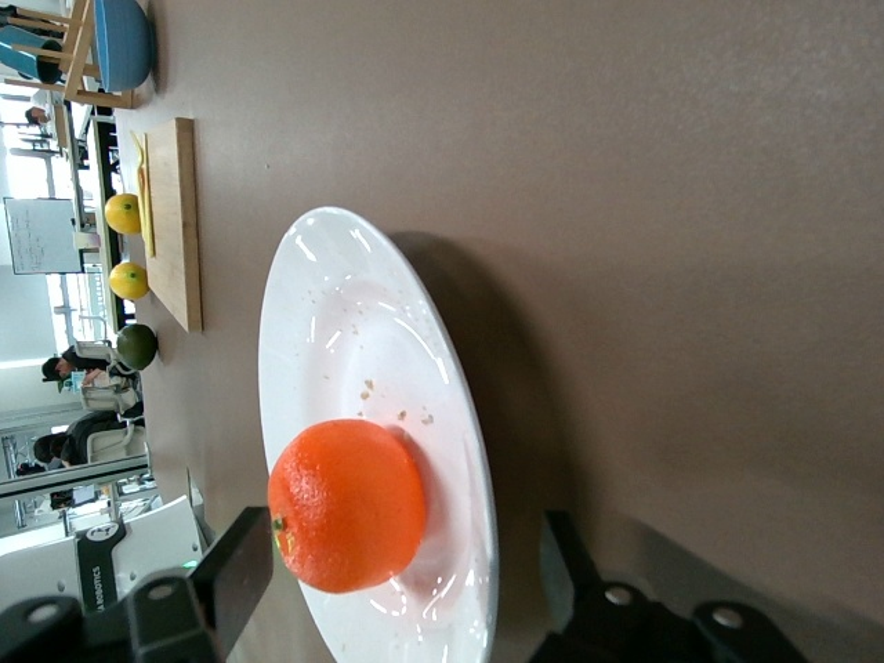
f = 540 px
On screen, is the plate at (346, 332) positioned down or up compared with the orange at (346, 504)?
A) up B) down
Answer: A)
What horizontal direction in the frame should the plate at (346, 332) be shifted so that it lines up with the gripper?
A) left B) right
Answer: B)
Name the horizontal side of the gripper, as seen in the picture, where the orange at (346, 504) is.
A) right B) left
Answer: B)
